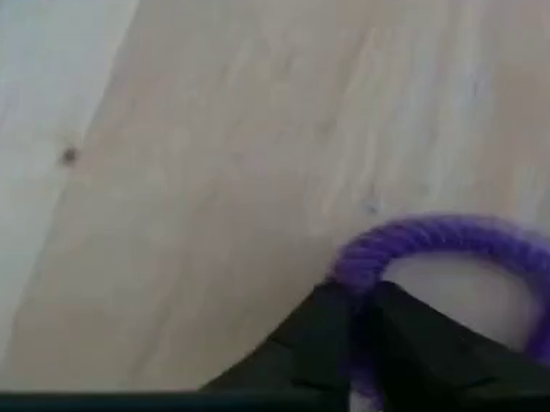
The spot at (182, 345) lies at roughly 0.103 meters from the camera.
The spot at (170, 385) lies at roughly 0.102 meters from the camera.
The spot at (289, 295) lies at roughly 0.105 meters from the camera.
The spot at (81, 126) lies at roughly 0.109 meters from the camera.
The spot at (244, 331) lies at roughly 0.104 meters from the camera.
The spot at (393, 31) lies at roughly 0.113 meters from the camera.
